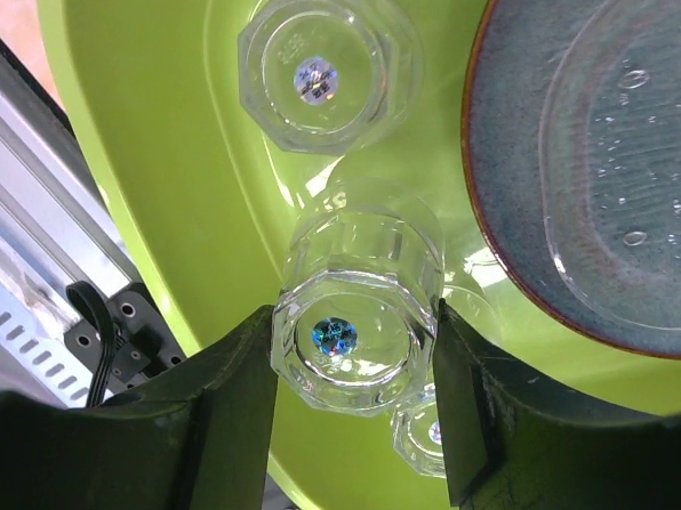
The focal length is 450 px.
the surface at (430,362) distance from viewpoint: 0.13 m
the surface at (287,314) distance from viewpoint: 0.13 m
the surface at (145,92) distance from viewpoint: 0.15 m
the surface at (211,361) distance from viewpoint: 0.10 m
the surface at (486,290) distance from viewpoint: 0.22 m
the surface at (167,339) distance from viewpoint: 0.26 m
